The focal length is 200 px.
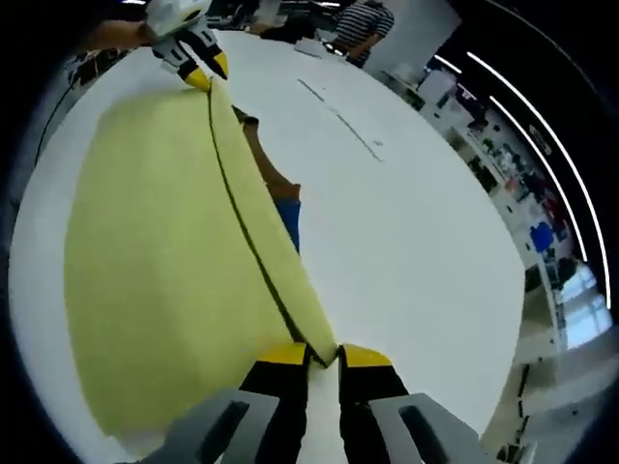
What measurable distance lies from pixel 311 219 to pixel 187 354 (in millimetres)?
129

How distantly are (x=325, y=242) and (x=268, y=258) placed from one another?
0.048m

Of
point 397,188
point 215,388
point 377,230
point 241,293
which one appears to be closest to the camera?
point 215,388

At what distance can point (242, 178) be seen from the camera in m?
0.139

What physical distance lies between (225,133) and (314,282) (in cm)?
15.0

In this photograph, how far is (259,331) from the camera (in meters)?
0.109

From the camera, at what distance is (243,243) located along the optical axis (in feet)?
0.417

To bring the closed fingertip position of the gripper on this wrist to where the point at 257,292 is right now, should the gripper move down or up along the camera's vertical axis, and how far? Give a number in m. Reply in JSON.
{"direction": "up", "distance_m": 0.027}

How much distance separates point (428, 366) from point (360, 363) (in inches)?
4.37

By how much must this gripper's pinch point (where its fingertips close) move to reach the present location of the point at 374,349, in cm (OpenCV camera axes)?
(2.8, 1.9, 0.4)

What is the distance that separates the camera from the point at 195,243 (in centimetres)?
11.3

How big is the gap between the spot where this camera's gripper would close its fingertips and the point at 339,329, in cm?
0.3

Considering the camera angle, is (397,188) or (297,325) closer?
(297,325)

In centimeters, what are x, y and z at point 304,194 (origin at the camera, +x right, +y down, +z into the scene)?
(-1.3, -4.3, 16.7)

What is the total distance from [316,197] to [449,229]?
0.625ft

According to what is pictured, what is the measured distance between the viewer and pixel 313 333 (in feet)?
0.373

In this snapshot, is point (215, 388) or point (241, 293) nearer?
point (215, 388)

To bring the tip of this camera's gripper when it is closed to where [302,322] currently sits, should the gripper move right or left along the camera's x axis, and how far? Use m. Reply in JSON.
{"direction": "left", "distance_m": 0.022}

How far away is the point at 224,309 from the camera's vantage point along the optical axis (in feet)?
0.348

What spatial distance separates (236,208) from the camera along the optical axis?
0.132m

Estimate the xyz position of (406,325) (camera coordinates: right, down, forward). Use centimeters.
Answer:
(7.2, 6.5, 15.0)

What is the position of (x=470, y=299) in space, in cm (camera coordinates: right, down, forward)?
(18.8, 6.6, 20.0)

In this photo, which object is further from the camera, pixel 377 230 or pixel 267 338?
pixel 377 230

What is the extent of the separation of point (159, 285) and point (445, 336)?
238 millimetres

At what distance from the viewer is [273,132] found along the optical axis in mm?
189

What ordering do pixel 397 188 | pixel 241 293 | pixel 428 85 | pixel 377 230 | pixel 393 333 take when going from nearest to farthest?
pixel 241 293 → pixel 393 333 → pixel 377 230 → pixel 397 188 → pixel 428 85

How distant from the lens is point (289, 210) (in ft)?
0.504
